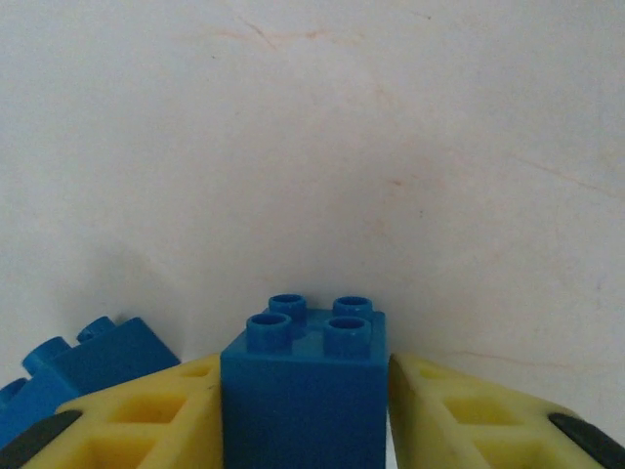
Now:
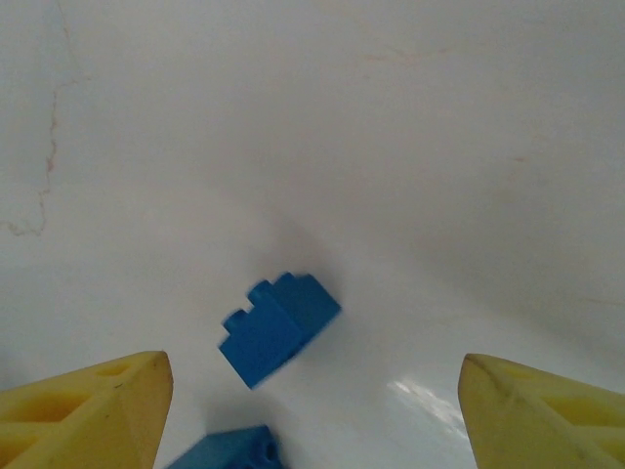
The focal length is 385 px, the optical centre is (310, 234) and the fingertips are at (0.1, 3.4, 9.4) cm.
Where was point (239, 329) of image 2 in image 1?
[6, 411]
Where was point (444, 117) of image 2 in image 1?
[311, 121]
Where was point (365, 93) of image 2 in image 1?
[214, 78]
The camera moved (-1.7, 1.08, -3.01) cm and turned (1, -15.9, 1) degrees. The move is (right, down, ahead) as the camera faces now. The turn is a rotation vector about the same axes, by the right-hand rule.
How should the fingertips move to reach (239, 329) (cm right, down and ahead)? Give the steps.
In image 1: (6, 411)
Lens distortion: small
With the camera's turn undone = (6, 411) rotated by (-1, 15.9, -1) degrees = (152, 395)
Parallax in x = 152 − 239 = -87 px
Pixels from centre = 152 − 310 = -158 px
Depth = (focal length × move right − pixels from centre × move ahead) / parallax = (385 × (-1.7) − (-158) × (-3.01)) / (-87) = (-654.5 − 475.58) / (-87) = -1130.08 / (-87) = 13.0 cm
Right of the camera = (x − centre x) × depth / focal length = (239 − 310) × 13.0 / 385 = -2.4 cm
Down from the camera = (y − centre y) × depth / focal length = (329 − 234) × 13.0 / 385 = 3.2 cm
Offset = (right, down, depth) − fingertips = (-2.4, 3.2, 13.0) − (0.1, 3.4, 9.4) = (-2.5, -0.2, 3.6) cm
Between the fingers? no
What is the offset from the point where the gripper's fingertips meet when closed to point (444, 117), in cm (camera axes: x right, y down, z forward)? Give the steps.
In image 1: (311, 121)
Lens distortion: small, but the shift is too small to rely on once the turn is undone
Depth by eye ≈ 12.5 cm
Right of the camera = (x − centre x) × depth / focal length = (444 − 310) × 12.5 / 385 = 4.4 cm
Down from the camera = (y − centre y) × depth / focal length = (117 − 234) × 12.5 / 385 = -3.8 cm
Offset = (right, down, depth) − fingertips = (4.4, -3.8, 12.5) − (0.1, 3.4, 9.4) = (4.3, -7.2, 3.1) cm
Between the fingers? no
